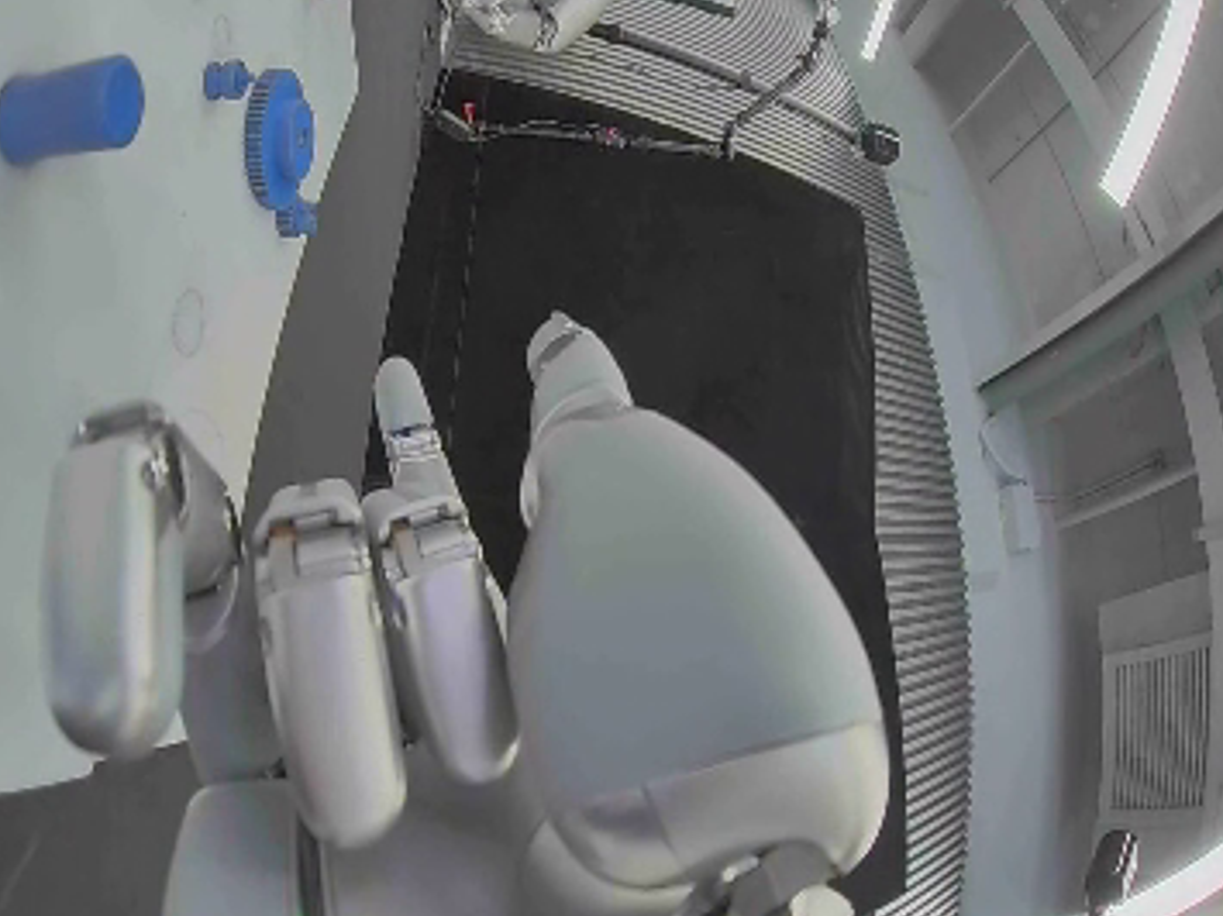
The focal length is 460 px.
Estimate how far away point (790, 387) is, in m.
1.33
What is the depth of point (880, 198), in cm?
170.7
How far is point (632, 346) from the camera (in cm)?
121.1
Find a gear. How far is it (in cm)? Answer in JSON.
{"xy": [277, 136], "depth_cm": 19.8}
